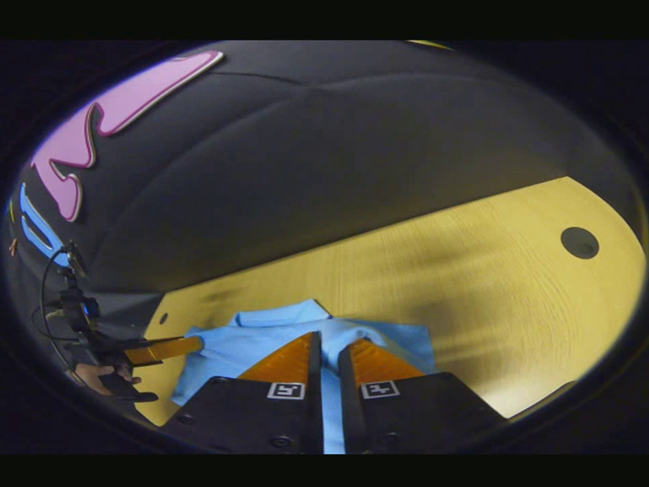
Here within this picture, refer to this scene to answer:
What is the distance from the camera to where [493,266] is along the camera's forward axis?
0.530 ft

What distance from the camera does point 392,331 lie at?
0.570 ft

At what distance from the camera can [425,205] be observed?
0.831 ft

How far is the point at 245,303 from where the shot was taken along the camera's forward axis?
31.1 centimetres

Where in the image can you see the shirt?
[241,352]

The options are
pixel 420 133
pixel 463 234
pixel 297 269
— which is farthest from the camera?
pixel 297 269

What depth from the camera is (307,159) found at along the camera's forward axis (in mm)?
179

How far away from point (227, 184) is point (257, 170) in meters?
0.038

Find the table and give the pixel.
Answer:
(498,283)

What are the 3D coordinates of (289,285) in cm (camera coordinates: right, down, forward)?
(-5.1, 6.9, 29.3)

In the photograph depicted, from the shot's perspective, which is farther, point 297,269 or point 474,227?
point 297,269

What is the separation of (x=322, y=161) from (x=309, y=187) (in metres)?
0.039

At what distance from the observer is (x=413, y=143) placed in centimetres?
16.7

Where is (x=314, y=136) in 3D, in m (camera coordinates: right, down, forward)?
(-0.008, -0.108, 0.158)

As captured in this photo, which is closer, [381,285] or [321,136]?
[321,136]

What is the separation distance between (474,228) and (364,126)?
0.194 m

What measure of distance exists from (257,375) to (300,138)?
197 mm

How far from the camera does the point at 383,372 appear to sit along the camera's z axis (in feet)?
0.254

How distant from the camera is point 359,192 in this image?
0.745 ft
